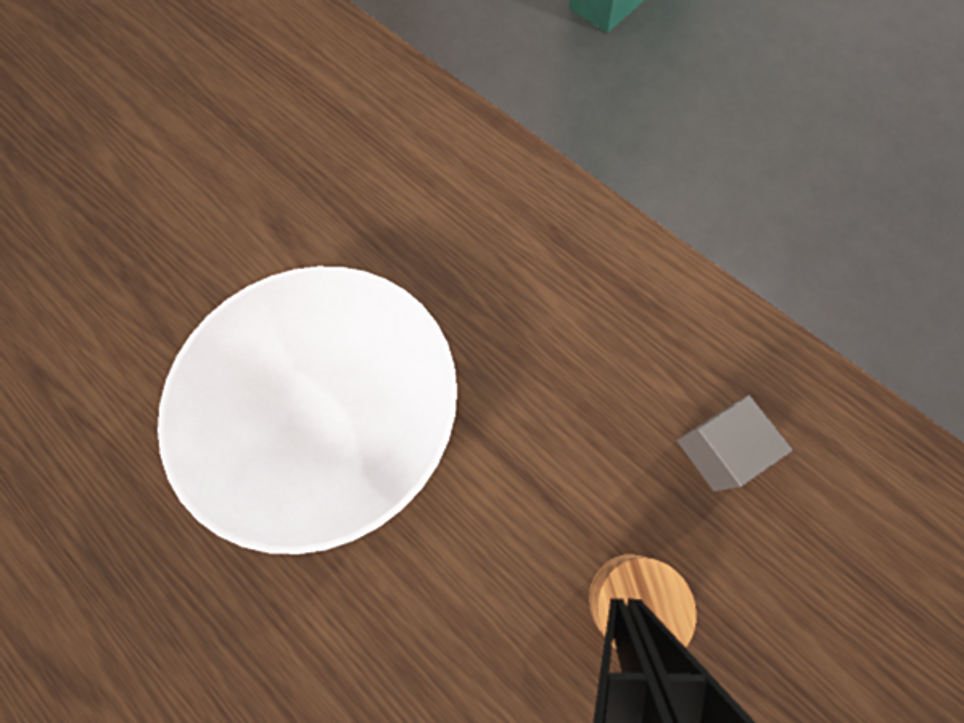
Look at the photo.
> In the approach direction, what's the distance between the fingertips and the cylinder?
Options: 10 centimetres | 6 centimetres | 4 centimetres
10 centimetres
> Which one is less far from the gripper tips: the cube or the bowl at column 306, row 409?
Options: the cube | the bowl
the cube
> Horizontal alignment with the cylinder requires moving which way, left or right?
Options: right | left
right
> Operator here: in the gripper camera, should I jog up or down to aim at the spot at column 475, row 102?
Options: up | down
up
